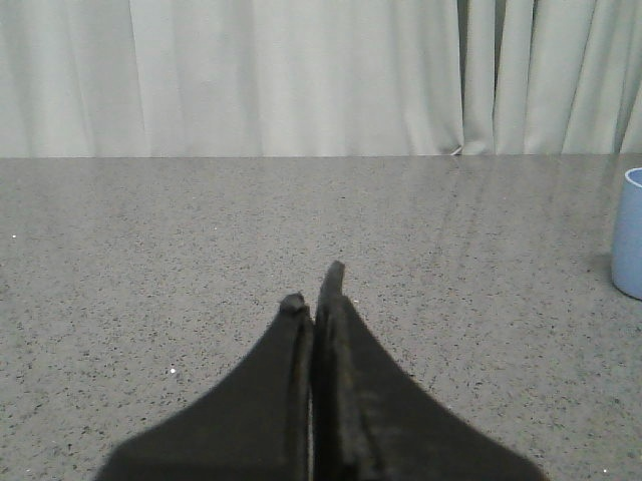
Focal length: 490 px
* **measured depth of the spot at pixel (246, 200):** 0.65 m
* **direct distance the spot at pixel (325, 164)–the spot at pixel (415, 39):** 0.24 m
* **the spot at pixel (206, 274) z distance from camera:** 0.48 m
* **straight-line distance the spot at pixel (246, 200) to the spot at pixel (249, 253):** 0.15 m
